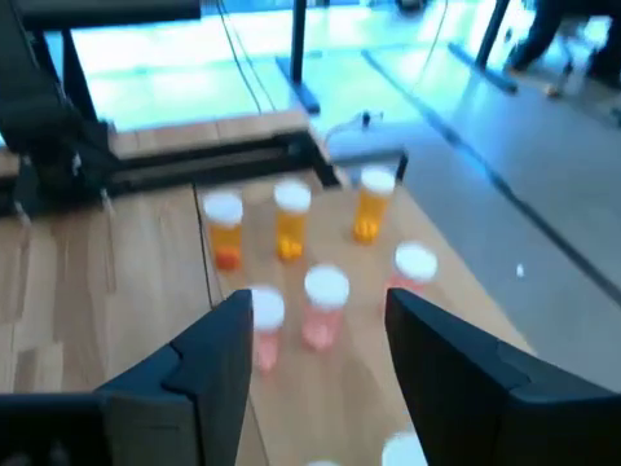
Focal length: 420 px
In the pointing direction, the distance still to close between the jaws and the pink bottle seen at (325, 280) is 12.7 centimetres.
